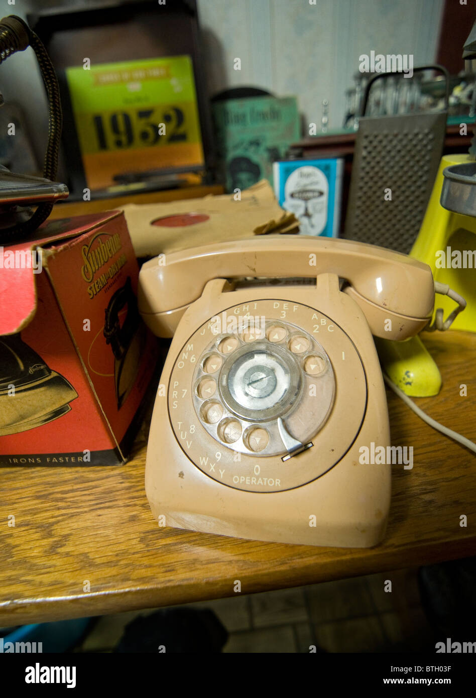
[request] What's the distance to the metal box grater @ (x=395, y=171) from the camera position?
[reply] 49.4 cm.
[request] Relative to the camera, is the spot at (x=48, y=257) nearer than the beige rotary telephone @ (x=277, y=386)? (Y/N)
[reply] Y.
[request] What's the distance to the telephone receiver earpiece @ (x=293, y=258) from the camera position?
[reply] 34.3 cm.
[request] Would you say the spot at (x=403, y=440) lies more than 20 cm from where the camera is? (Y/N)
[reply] Y.
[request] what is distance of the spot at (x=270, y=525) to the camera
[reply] 26.6 cm.
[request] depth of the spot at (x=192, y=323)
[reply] 34.9 cm.
